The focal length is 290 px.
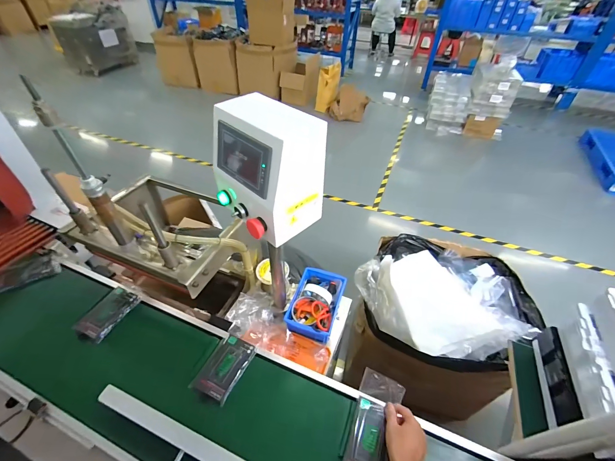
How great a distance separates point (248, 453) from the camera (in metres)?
0.76

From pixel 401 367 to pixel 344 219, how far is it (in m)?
1.45

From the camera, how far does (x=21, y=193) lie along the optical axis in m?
1.00

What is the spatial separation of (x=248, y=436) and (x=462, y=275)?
97.0cm

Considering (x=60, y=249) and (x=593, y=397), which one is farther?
(x=60, y=249)

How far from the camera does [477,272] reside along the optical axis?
1171mm

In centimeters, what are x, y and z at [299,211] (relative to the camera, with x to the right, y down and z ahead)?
(-1.4, -3.4, 51.1)

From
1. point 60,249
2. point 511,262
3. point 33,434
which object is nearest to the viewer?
point 33,434

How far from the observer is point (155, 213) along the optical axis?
922mm

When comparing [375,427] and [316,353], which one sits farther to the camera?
[316,353]

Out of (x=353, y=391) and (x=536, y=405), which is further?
(x=536, y=405)

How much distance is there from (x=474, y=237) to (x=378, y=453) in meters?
1.94

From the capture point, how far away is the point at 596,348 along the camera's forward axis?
564 millimetres

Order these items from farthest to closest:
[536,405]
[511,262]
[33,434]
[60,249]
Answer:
[511,262] → [60,249] → [536,405] → [33,434]

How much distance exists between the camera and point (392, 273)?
3.395 feet

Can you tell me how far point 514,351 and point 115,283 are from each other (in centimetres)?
111.4

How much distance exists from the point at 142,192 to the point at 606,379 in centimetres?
115.8

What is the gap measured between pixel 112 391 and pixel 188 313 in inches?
8.87

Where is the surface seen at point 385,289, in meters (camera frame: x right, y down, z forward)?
(0.283, 0.213, 1.034)

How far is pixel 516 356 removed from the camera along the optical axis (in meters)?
0.76

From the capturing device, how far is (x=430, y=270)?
3.548ft

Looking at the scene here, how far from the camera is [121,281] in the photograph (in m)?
0.82

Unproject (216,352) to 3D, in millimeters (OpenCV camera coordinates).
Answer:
(-217, 291, 679)
